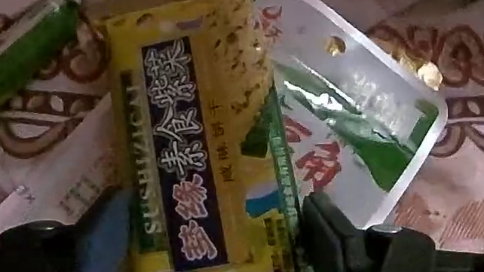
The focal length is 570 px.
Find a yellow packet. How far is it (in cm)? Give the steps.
Pixel: (194, 102)
Endpoints: (132, 175), (287, 160)
Apparent size = sqrt((287 - 132)^2 + (175 - 160)^2) = 156 px
Actual size: about 4.1 cm
Depth = focal length * actual size / apparent size = 570 * 4.1 / 156 = 15.0 cm
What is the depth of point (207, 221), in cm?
13.8
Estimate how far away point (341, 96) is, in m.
0.19
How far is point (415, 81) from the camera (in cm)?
19.4
